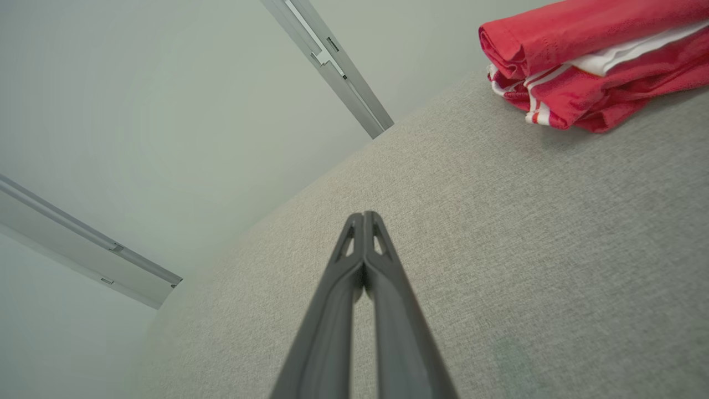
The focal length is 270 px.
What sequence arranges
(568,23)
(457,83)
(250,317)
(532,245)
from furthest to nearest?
(457,83), (250,317), (568,23), (532,245)

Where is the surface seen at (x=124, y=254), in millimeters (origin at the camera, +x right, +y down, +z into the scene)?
(-862, 209, 995)

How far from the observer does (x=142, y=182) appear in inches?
32.30

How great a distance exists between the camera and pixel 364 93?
2.252 feet

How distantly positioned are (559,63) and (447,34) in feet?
1.69

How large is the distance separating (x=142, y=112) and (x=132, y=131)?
0.238 feet

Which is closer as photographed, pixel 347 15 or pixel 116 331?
pixel 347 15

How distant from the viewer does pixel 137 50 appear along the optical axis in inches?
24.05

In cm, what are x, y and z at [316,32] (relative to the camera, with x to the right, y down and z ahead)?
(-8.6, -37.3, 60.9)

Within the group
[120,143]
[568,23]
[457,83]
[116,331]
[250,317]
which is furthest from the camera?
[116,331]

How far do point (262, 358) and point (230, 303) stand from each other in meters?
0.14

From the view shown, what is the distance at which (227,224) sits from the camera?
36.57 inches

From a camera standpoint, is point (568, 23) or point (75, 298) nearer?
point (568, 23)

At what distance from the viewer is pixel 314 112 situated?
71.0 centimetres

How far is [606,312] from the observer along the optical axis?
0.430 ft

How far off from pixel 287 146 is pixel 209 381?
58.5 cm

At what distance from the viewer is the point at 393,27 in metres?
0.60

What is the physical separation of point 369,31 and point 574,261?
61.7cm

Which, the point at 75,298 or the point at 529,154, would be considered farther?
the point at 75,298

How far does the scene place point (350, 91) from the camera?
683mm

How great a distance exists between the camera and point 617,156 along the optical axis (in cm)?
17.2

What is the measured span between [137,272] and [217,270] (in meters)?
0.81

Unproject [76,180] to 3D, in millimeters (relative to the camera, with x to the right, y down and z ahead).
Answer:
(-865, -54, 811)
